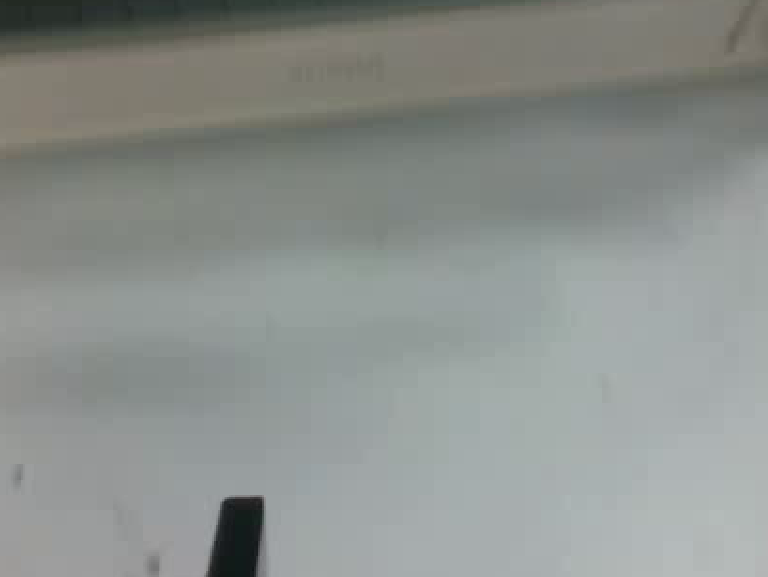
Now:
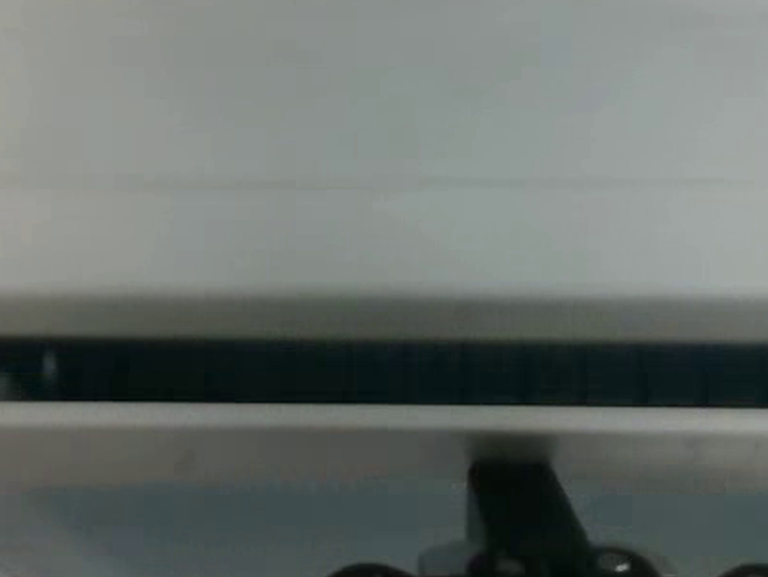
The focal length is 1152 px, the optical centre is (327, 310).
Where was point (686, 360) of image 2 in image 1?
out of view
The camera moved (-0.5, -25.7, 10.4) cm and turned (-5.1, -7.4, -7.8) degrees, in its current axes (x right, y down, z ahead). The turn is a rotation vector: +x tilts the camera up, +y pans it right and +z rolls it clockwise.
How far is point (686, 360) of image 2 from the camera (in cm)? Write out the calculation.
In image 1: out of view, so can't triangulate
Depth by eye: about 21.2 cm
